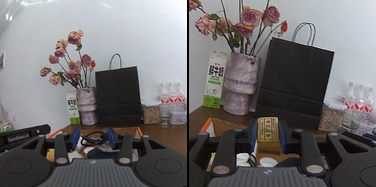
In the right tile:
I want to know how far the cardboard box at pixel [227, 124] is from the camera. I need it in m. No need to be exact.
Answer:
Somewhere near 0.38m.
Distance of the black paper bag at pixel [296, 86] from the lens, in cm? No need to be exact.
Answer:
Approximately 61cm.
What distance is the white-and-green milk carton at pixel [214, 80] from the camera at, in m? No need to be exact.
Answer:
Looks like 0.63m.
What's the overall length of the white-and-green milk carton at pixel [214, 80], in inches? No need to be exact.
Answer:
9in.
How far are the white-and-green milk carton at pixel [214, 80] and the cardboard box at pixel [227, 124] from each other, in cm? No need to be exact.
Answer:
Best guess: 30cm.
